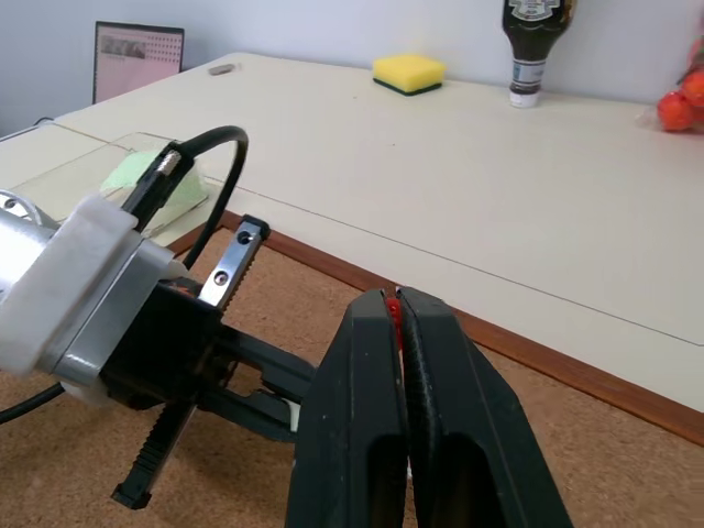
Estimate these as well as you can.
**Estimate how far from the lens point (613,450) is.**
about 19.6 centimeters

**Now find how far point (54,163) is from point (72,322).**
about 57.2 centimeters

**Which one's nearer, point (553,465) or point (202,381)?**
point (202,381)

**Is point (54,163) less than 28 centimeters from the camera? Return a boolean.**
false

**What is the Euclidean distance between point (281,409) and point (553,465)?**
about 12.7 centimeters

**Point (243,311) or point (72,322), which one's closer?**
point (72,322)

